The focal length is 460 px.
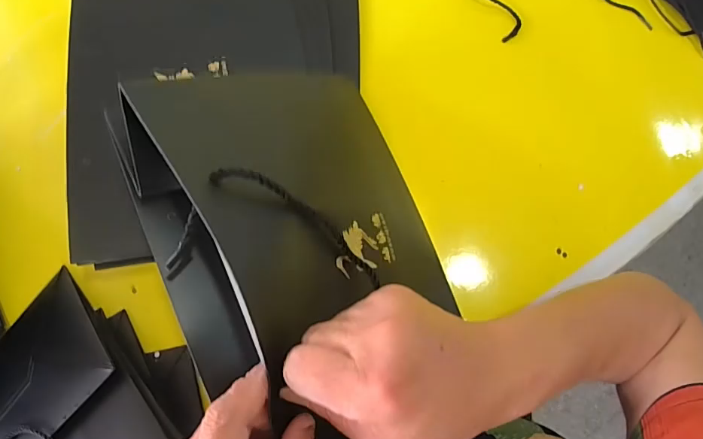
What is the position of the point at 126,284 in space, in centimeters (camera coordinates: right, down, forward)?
(-20.6, 5.7, 38.8)

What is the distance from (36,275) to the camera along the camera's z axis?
1.267 ft

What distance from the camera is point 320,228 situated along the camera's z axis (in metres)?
0.269

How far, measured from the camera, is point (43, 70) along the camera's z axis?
426mm

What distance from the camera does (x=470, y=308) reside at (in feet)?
1.234

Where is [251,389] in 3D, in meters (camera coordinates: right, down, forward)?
(-0.043, 0.076, 0.194)

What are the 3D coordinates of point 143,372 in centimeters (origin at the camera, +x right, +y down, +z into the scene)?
(-17.2, 12.7, 34.3)

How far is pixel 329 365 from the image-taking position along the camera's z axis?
186 millimetres

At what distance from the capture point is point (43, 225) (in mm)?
396

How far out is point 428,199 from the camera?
0.391 metres

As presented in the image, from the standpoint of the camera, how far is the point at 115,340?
35.6cm

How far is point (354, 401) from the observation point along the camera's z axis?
0.580ft
